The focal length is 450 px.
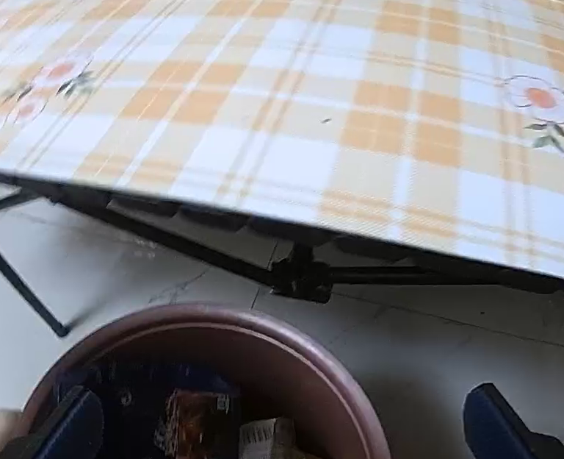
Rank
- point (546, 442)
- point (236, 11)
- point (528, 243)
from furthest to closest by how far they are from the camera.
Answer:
point (236, 11) → point (528, 243) → point (546, 442)

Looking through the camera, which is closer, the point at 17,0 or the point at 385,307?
the point at 17,0

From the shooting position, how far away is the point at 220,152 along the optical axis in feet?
0.593

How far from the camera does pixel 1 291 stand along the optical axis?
73.8 centimetres

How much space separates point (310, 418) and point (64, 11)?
1.279 feet

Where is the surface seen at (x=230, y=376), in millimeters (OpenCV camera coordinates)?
(-42, 120, 358)

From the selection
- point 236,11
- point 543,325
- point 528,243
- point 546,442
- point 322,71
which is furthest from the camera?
point 543,325

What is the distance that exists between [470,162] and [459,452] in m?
0.518

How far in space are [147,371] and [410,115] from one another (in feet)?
0.869

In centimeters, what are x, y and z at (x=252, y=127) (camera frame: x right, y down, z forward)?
(-1.3, -4.3, 18.9)

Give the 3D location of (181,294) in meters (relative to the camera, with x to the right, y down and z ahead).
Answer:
(-0.164, 0.104, 0.717)

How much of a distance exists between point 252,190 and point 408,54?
0.124 meters

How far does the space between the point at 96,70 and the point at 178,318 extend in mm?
177

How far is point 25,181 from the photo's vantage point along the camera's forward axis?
0.620ft

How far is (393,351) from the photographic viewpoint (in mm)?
634

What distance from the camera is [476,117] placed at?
0.616 ft

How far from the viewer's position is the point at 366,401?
0.264 m

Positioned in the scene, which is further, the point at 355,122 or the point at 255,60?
the point at 255,60

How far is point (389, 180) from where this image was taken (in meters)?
0.166

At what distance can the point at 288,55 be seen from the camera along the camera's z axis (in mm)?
224

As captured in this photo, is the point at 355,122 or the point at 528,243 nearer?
the point at 528,243

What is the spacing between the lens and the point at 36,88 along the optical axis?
0.761 feet
